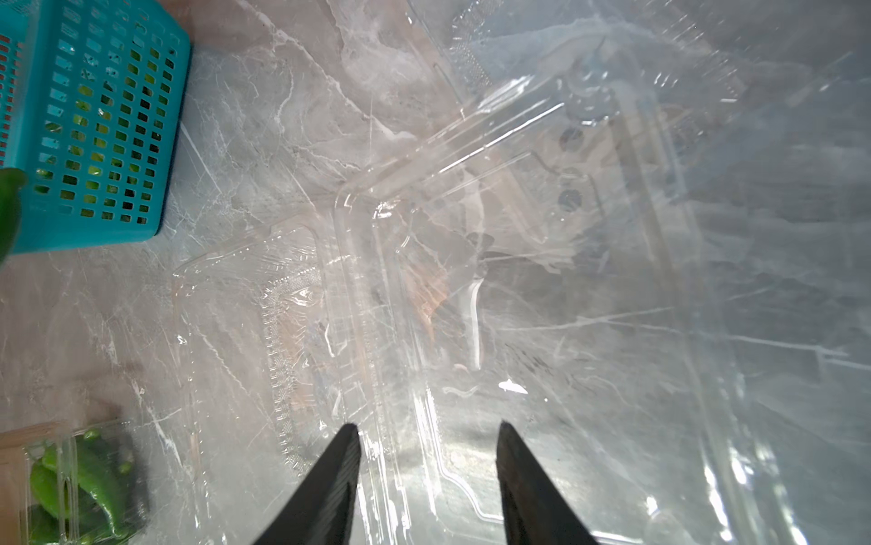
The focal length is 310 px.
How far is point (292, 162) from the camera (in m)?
0.246
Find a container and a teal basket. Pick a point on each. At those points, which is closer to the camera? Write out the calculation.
Container: at (491, 288), depth ≈ 18.3 cm
Teal basket: at (95, 59), depth ≈ 22.9 cm
Comparison: 18.3 < 22.9
Closer: container
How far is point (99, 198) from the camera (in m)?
0.249
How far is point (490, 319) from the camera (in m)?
0.182
